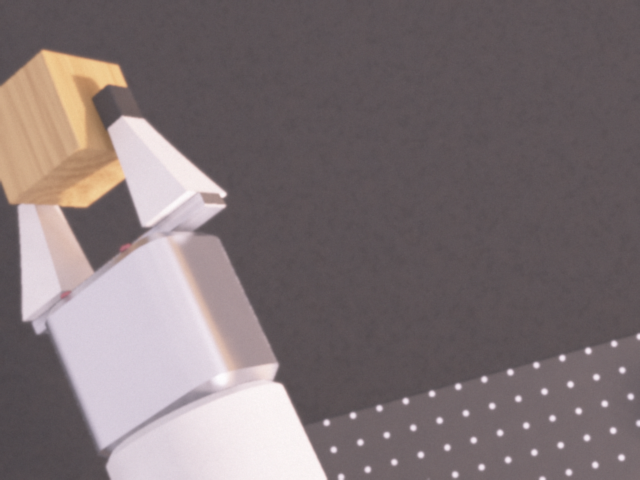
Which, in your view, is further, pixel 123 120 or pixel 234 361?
pixel 123 120

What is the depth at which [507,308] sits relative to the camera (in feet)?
4.60

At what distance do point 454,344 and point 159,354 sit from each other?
3.448 feet

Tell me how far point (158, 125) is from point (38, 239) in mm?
1035

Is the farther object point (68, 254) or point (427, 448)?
point (427, 448)

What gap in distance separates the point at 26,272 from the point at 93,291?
0.05 m

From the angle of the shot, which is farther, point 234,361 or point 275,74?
point 275,74

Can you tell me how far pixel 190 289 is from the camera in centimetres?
37.5

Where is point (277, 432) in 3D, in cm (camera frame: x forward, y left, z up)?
(36.8, 1.4, -6.5)

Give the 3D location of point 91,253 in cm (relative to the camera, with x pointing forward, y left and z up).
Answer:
(141.3, 29.6, -1.7)

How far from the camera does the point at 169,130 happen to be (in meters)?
1.44

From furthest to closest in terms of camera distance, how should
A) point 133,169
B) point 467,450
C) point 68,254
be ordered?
point 467,450
point 68,254
point 133,169

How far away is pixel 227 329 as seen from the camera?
377 mm

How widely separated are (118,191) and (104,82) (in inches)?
40.02

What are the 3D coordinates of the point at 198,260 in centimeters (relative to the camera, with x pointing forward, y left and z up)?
(38.6, 4.3, -0.7)

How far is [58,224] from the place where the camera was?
43.1 centimetres

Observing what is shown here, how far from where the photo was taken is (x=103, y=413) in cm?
38.6

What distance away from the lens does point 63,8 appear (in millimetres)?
1469

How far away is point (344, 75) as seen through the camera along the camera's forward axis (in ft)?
4.77

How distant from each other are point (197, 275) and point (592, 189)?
3.690 ft

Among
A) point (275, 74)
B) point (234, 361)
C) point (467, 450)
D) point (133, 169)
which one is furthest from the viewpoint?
point (275, 74)

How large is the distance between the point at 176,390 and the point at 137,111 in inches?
4.34

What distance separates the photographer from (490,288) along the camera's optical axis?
140.7cm
